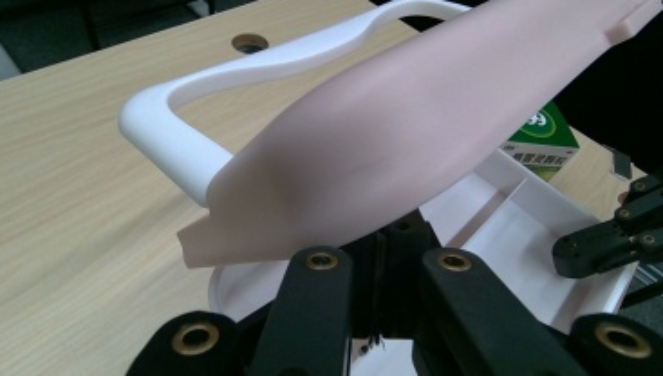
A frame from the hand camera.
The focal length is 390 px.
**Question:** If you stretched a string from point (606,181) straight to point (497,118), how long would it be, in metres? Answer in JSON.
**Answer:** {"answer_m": 0.492}

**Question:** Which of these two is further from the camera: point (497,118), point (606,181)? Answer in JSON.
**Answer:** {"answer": "point (606,181)"}

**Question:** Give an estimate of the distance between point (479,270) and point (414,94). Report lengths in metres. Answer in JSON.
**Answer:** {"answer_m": 0.035}

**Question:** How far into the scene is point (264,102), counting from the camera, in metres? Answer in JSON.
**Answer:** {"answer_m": 0.458}

